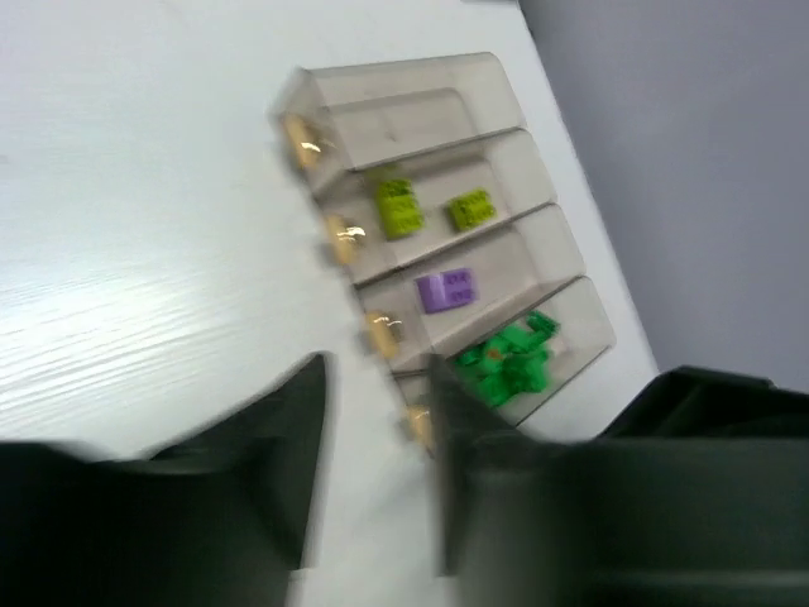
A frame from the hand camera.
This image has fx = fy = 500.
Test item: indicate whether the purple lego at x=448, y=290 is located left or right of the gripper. Right
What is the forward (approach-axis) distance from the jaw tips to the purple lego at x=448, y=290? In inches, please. 8.4 inches
